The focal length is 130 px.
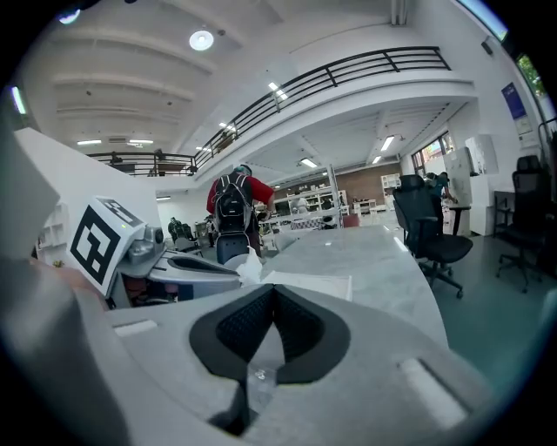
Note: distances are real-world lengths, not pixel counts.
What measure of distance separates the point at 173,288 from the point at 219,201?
1.10 meters

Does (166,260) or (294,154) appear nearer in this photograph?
(166,260)

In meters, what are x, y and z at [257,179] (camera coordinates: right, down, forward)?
(-0.194, -0.397, 1.229)

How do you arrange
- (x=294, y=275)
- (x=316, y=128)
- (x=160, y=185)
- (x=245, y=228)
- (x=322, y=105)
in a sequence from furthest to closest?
(x=160, y=185) > (x=316, y=128) > (x=322, y=105) > (x=245, y=228) > (x=294, y=275)

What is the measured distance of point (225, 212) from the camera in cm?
113.3

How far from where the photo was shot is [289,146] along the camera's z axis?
3.28 meters

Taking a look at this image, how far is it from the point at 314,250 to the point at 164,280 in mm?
738

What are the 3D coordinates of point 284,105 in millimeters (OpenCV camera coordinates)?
(150, -2525, 2338)

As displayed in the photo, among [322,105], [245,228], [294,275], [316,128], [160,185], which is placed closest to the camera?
[294,275]

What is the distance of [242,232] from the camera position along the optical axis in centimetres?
113.3

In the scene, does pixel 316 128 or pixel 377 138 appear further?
pixel 377 138

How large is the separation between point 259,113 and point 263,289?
3690 millimetres

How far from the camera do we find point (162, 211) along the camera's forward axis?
4.06 m

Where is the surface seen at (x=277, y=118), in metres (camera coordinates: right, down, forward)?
(-0.002, -2.001, 2.174)

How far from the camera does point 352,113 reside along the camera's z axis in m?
1.73

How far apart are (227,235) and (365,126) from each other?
12.594 ft

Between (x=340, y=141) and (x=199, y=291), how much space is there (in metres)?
4.33

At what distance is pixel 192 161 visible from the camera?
433.9cm

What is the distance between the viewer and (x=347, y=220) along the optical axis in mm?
2537

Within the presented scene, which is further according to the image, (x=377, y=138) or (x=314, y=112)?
(x=377, y=138)

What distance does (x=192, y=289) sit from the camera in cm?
10.7

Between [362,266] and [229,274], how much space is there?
0.52 metres

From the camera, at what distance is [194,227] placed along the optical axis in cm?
498.1
